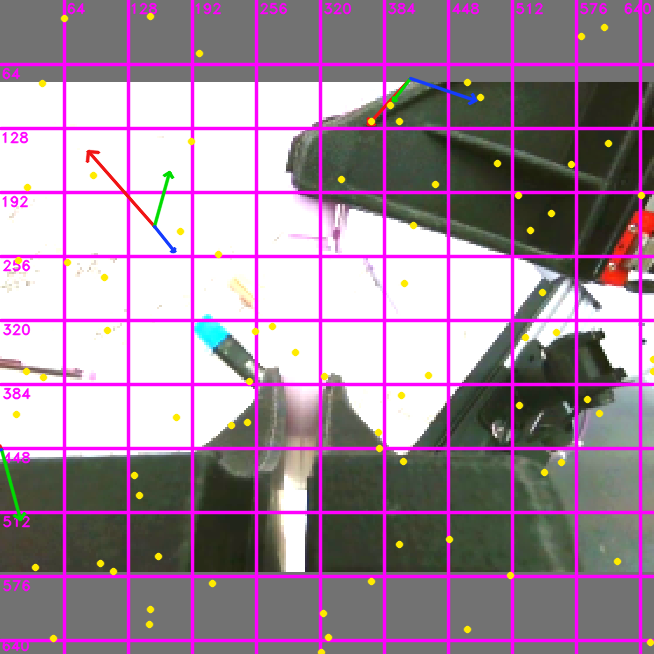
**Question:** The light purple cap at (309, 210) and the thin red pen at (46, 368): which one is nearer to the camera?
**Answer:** It looks like the light purple cap is nearer.

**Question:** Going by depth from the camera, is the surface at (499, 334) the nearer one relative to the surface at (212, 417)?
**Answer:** nope

